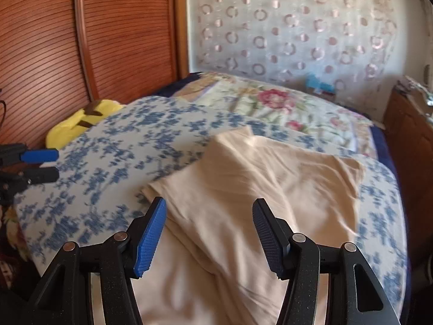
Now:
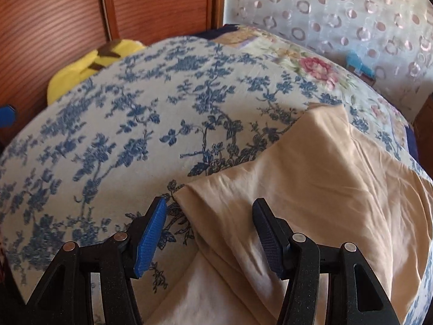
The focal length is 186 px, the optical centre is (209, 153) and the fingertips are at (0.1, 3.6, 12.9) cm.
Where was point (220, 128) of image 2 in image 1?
[169, 156]
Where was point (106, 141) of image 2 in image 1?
[102, 171]
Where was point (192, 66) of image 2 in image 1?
[153, 120]
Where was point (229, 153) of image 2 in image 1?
[174, 169]
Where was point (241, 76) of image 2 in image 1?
[186, 122]
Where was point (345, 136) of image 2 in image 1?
[244, 145]
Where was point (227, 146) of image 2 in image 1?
[173, 165]
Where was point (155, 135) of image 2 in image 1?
[132, 165]
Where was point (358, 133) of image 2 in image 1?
[271, 141]
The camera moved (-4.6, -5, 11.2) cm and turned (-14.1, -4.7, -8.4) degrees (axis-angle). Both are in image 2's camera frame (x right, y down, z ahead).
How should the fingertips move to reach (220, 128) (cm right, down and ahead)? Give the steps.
Same point in image 1: (169, 156)
Lens distortion: small
Without the rotation = (169, 156) rotated by (14.1, 4.7, 8.4) degrees = (187, 105)
Shift in x = 187 - 220 = -33 px
Pixels from centre = 187 - 209 = -22 px
Depth = (focal length * move right - pixels from centre * move ahead) / shift = (186 * (-4.6) - (-22) * 11.2) / (-33) = (-855.6 - (-246.4)) / (-33) = -609.2 / (-33) = 18.5 cm
Right of the camera = (x - centre x) * depth / focal length = (220 - 209) * 18.5 / 186 = 1.1 cm
Down from the camera = (y - centre y) * depth / focal length = (128 - 153) * 18.5 / 186 = -2.5 cm
From the fingertips = (right, down, depth) - fingertips = (1.1, -2.5, 18.5) - (0.1, 3.6, 12.9) = (1.0, -6.1, 5.6) cm
Between the fingers? no
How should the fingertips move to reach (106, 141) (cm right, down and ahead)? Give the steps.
Same point in image 1: (102, 171)
Lens distortion: too large to triangulate
Estimated depth: about 16.9 cm
Right of the camera: about -10.6 cm
Down from the camera: about -1.2 cm
From the fingertips = (right, down, depth) - fingertips = (-10.6, -1.2, 16.9) - (0.1, 3.6, 12.9) = (-10.7, -4.8, 4.0) cm
Between the fingers? no
